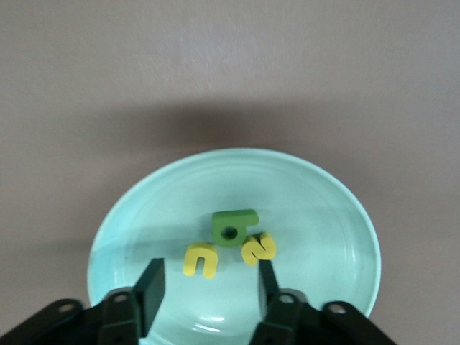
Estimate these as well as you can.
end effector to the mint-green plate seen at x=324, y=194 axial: 1.1 inches.
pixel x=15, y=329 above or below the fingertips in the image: Below.
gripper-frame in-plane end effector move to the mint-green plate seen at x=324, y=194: Right by 2.9 inches and up by 1.7 inches.
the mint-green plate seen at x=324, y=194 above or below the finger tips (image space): Above.
